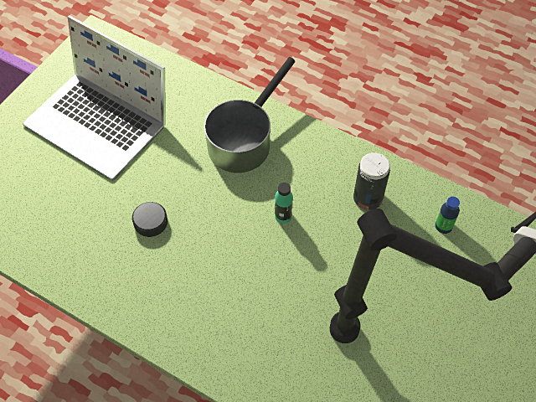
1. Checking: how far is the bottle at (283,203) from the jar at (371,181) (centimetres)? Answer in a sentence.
A straight line from the bottle at (283,203) to the jar at (371,181) would be 22 cm long.
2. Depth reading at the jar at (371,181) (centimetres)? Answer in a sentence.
The z-distance from the camera to the jar at (371,181) is 178 cm.
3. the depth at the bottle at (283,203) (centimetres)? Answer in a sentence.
Looking through the camera, the bottle at (283,203) is about 179 cm away.
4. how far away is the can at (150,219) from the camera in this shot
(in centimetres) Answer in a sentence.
The z-distance from the camera to the can at (150,219) is 183 cm.
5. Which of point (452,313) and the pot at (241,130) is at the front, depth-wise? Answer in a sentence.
Of the pot at (241,130) and point (452,313), the one nearer the lens is point (452,313).
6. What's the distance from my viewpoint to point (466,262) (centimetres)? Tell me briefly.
Point (466,262) has a depth from the camera of 142 cm.
